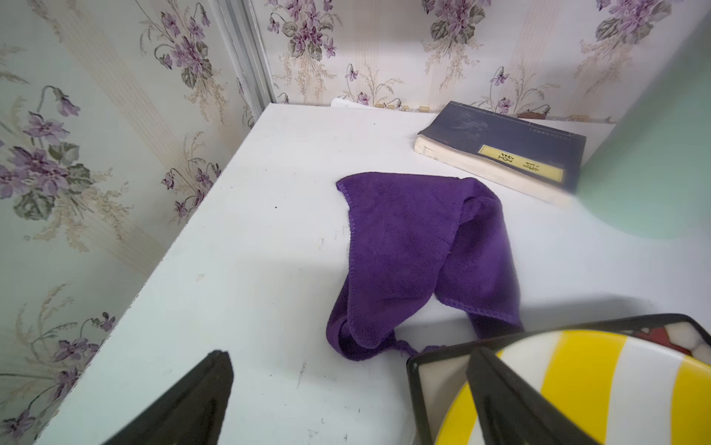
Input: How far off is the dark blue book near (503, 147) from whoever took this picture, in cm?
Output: about 32.2 cm
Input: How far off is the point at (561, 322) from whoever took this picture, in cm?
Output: about 21.2 cm
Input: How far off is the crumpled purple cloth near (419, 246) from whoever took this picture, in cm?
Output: about 24.4 cm
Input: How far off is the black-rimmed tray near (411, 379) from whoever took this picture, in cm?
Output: about 17.3 cm
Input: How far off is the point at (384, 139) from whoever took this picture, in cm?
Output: about 37.1 cm
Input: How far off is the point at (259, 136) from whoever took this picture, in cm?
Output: about 40.0 cm
